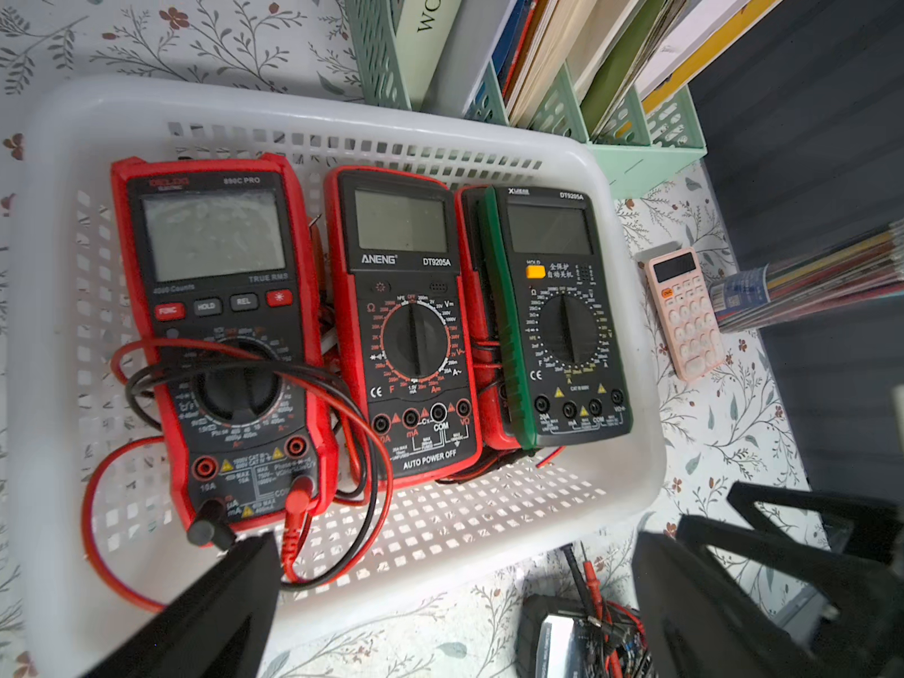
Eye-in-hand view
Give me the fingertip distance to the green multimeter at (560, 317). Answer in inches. 7.3
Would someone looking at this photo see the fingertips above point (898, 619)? yes
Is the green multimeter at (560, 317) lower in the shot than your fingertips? no
